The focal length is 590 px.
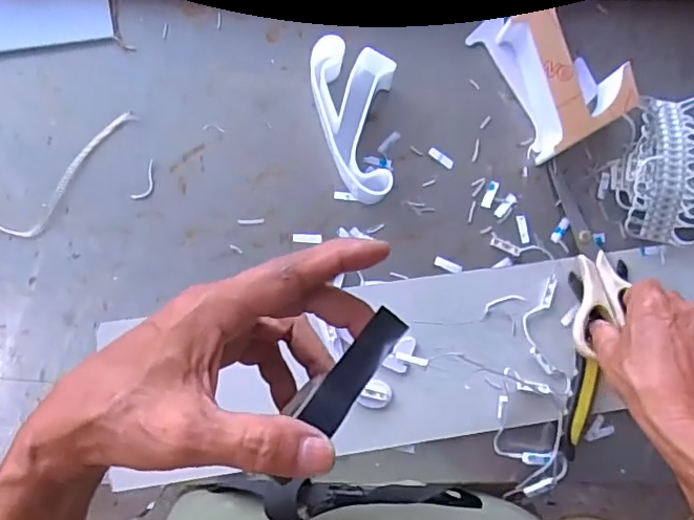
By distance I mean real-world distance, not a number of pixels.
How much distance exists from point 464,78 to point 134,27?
11.93 inches

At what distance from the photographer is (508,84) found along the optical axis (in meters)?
0.548

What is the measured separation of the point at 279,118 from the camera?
52.8 centimetres

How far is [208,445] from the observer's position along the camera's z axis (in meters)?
0.236

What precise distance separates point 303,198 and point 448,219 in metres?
0.131

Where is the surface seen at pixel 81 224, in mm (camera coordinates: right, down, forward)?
(-231, -31, 509)

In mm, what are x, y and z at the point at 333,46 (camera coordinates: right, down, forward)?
(-12, -181, 499)

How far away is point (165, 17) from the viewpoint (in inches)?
21.07

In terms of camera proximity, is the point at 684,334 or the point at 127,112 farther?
the point at 127,112

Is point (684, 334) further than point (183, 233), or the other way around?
point (183, 233)

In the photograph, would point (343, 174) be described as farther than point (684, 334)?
Yes

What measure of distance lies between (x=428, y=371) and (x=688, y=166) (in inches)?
11.36

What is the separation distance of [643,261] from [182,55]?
45.7 cm

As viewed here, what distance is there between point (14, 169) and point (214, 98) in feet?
0.601

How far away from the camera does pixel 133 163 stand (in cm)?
51.4

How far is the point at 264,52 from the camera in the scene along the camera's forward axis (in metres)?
0.534

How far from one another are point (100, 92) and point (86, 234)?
0.125 m

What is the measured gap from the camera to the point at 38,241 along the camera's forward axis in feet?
1.650

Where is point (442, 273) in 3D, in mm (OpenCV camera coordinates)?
(85, 12, 526)

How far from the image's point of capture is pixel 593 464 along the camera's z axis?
1.291 meters

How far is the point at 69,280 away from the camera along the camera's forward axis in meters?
0.502
